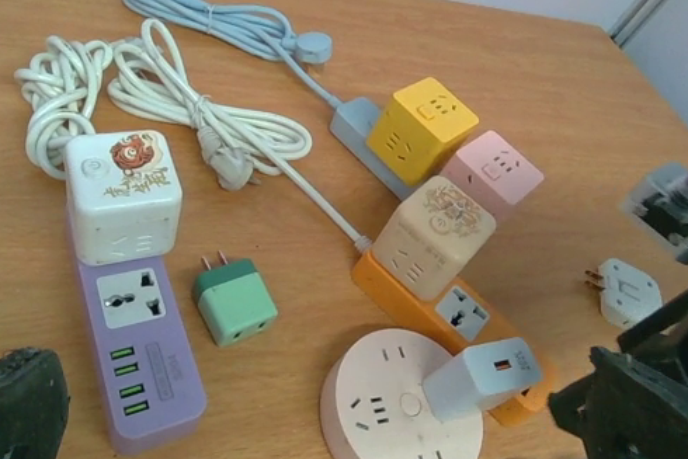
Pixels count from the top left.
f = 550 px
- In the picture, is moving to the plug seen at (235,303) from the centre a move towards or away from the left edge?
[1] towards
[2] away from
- 1
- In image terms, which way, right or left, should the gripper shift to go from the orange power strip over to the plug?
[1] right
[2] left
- 2
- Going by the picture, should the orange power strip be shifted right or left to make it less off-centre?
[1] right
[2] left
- 2
